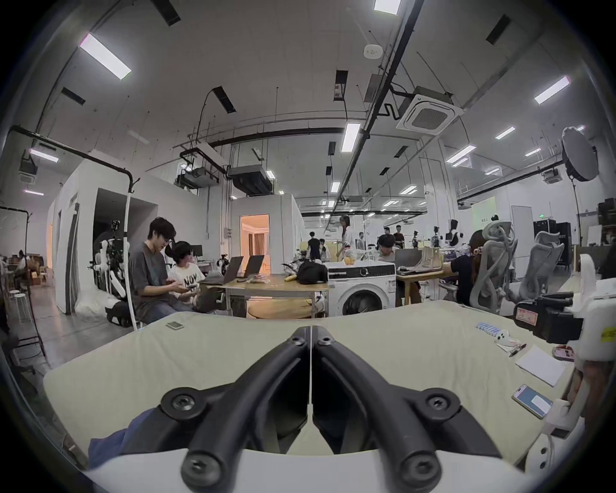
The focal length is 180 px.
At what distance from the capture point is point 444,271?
1.377 meters

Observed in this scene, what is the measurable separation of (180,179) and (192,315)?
18.264ft

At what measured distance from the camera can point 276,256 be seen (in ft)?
21.024

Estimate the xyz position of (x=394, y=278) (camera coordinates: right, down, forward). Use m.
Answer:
(0.727, 0.268, 1.423)

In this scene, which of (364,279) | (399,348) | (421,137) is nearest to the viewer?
(399,348)

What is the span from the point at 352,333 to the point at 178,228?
5.578m

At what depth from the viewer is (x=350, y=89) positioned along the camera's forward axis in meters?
3.655

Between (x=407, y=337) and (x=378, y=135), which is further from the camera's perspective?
(x=378, y=135)

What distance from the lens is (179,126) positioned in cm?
420.7

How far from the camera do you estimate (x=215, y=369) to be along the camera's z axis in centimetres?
49.9

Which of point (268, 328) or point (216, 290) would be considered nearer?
point (268, 328)

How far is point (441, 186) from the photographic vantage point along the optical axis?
531.7 centimetres

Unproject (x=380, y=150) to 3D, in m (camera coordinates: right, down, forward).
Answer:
(3.073, -4.145, 6.767)

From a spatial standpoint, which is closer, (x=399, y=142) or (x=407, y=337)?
(x=407, y=337)

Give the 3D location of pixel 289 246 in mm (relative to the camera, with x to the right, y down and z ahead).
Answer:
(-663, -40, 6478)

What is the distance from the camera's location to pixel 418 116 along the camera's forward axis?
233.3cm

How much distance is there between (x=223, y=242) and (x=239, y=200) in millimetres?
1695

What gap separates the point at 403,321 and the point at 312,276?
2.409ft

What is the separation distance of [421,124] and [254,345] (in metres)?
4.085

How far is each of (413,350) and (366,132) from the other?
4.438 meters

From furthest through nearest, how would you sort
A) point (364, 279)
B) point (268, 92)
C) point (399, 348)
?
point (268, 92)
point (364, 279)
point (399, 348)

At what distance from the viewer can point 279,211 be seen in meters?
6.484

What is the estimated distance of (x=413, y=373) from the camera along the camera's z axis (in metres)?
0.436
